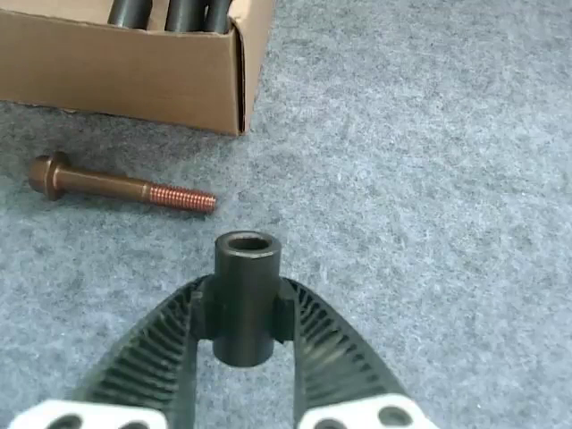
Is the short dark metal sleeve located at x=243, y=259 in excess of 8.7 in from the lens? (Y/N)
N.
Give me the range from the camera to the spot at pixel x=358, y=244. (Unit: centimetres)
16.9 cm.
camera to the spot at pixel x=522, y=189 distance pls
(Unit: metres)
0.185 m.
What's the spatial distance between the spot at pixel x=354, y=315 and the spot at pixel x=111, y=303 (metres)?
0.092 m.
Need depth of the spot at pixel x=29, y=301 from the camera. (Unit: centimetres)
15.1 cm.
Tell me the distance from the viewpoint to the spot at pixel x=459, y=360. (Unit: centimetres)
15.4 cm.
